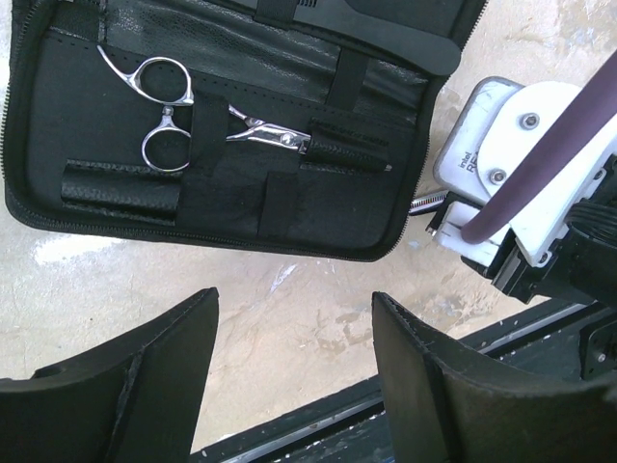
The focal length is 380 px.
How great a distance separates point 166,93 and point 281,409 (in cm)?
23.8

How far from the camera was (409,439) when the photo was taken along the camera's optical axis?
9.3 cm

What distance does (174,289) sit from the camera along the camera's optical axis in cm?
23.1

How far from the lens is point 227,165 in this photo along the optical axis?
0.208 metres

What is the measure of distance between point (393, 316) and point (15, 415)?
0.089 meters

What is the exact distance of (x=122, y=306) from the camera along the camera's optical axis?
0.224m

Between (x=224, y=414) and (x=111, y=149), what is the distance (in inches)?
7.85

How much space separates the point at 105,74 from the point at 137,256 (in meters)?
0.097

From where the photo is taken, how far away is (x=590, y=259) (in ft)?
0.536

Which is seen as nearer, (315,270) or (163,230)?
(163,230)

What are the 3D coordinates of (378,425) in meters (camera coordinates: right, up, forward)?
(0.056, -0.169, 0.330)

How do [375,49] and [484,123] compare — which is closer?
[484,123]

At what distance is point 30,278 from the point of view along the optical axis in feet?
0.661

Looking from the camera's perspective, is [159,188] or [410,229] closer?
[159,188]

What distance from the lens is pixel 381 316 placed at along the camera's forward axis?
12.7 cm

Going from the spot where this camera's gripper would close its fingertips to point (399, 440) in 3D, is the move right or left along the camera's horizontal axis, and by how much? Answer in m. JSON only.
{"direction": "right", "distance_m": 0.031}

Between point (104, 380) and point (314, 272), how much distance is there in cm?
19.8

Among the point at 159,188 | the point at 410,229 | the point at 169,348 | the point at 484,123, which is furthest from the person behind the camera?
the point at 410,229

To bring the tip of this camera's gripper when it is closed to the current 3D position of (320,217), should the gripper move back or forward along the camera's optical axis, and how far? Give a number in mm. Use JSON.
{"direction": "forward", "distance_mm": 88}

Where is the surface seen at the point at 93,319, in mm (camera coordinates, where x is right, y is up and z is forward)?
(-131, -50, 220)

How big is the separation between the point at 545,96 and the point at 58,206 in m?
0.212

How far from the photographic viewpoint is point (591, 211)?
156 millimetres

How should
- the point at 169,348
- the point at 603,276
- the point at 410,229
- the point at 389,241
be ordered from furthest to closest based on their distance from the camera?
1. the point at 410,229
2. the point at 389,241
3. the point at 603,276
4. the point at 169,348

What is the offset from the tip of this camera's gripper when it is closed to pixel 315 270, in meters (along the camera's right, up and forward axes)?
(0.009, 0.000, 0.112)

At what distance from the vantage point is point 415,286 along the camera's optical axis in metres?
0.296

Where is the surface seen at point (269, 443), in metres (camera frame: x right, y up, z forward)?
(-0.037, -0.168, 0.301)

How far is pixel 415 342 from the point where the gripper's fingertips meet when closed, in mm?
66
